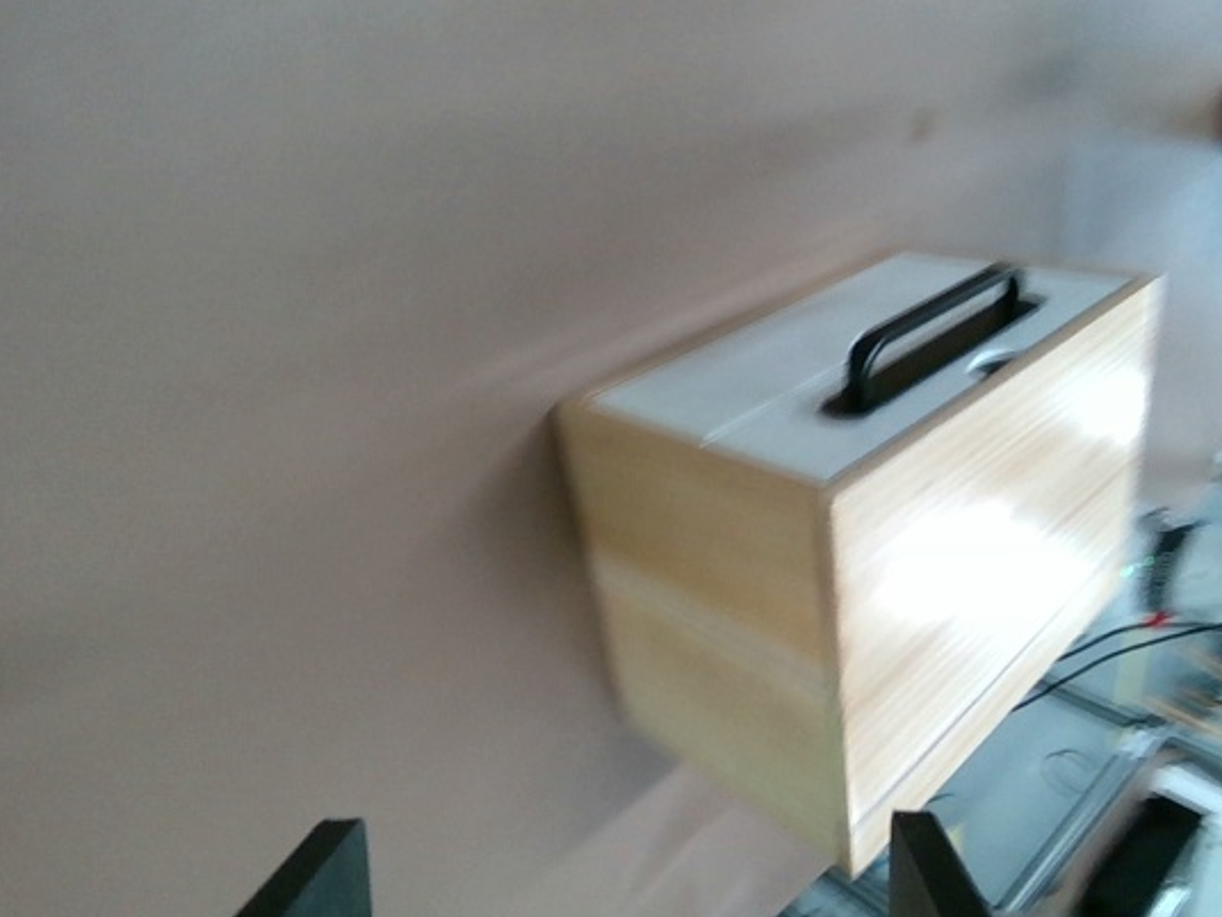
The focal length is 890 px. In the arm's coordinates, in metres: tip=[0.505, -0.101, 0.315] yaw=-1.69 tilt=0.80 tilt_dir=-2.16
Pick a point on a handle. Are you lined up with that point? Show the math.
Handle: pixel (872, 386)
Where the gripper would land if lowered vertically: (162, 430)
Error right in the image ≈ 0.306 m
Error up in the image ≈ -0.019 m, ignoring height (the point only appears above the landing spot because of the viewpoint)
Image right, in the arm's axes = (cos(yaw), sin(yaw)) = (cos(-1.69), sin(-1.69)) = (-0.119, -0.993)
Image up, in the arm's axes = (-sin(yaw), cos(yaw)) = (0.993, -0.119)
Move = error right · image right + error up · image up = 0.306 · (-0.119, -0.993) + (-0.019) · (0.993, -0.119) = (-0.055, -0.302) m
New position = tip + move = (0.505, -0.101) + (-0.055, -0.302) = (0.450, -0.403) m
Length of the move = √((-0.055)² + (-0.302)²) = 0.307 m
Lined up (within 0.02 m)? 0.307 ≥ 0.02, so no
